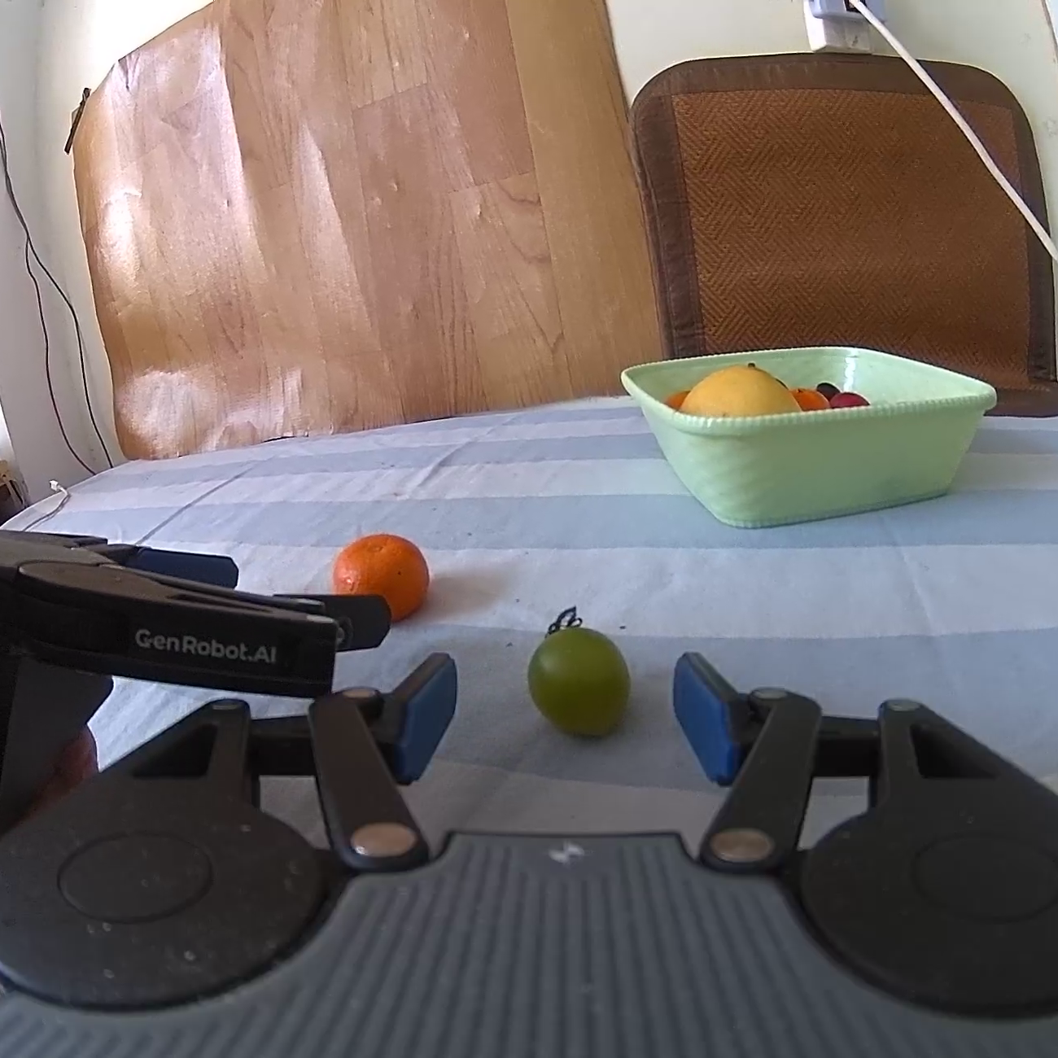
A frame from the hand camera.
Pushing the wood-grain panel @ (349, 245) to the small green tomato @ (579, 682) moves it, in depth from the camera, closer
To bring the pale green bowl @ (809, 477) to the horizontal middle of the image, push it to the left.
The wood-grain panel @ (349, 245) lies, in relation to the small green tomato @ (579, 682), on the left side of it in the image.
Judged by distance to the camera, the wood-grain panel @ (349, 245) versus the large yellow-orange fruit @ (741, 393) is farther.
